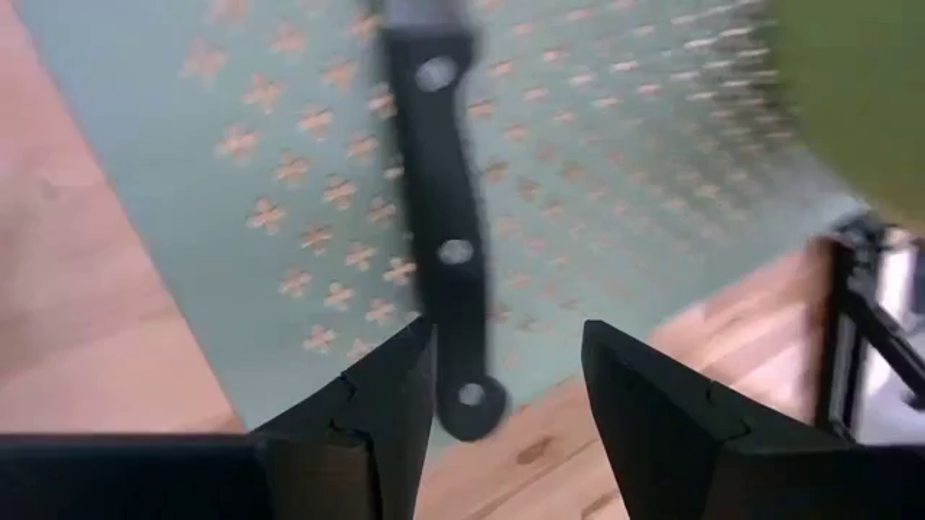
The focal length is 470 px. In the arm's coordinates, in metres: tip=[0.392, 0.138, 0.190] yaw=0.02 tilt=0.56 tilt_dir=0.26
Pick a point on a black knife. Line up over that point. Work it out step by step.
Black knife: pixel (440, 247)
Where the gripper would land: (473, 325)
Error right in the picture ≈ -0.009 m
Error up in the picture ≈ 0.021 m
Picture right, in the arm's axes = (cos(yaw), sin(yaw)) = (cos(0.02), sin(0.02)) = (1.000, 0.020)
Picture up, in the arm's axes = (-sin(yaw), cos(yaw)) = (-0.020, 1.000)
Move = error right × picture right + error up × picture up = -0.009 × (1.000, 0.020) + 0.021 × (-0.020, 1.000) = (-0.009, 0.021) m
New position = tip + move = (0.392, 0.138) + (-0.009, 0.021) = (0.383, 0.159) m
Distance to move = √((-0.009)² + 0.021²) = 0.023 m
Lined up before moving (within 0.02 m)? 0.023 ≥ 0.02, so no
